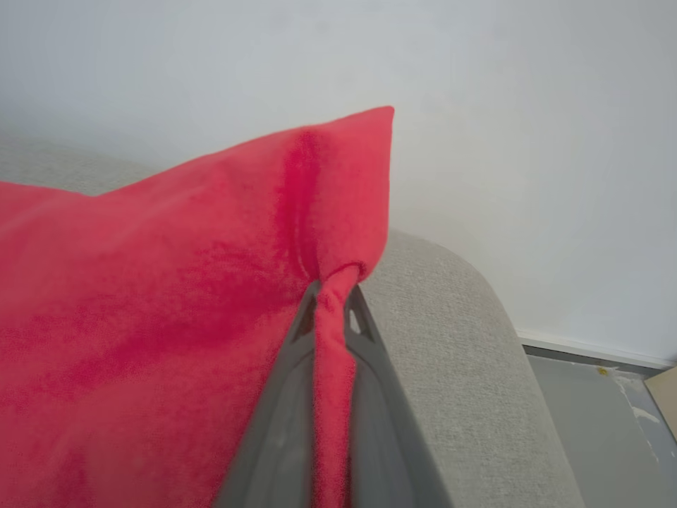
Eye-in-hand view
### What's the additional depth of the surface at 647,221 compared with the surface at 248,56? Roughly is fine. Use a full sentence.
The surface at 647,221 sits deeper in the scene than the surface at 248,56, by 12 centimeters.

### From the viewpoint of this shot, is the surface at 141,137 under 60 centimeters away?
yes

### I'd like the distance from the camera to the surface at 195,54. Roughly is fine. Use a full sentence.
The z-distance from the camera to the surface at 195,54 is 30 centimeters.

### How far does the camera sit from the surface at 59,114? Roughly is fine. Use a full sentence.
The camera is separated from the surface at 59,114 by 33 centimeters.

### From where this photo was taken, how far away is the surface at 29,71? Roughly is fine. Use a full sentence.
In this image, the depth of the surface at 29,71 is roughly 31 centimeters.

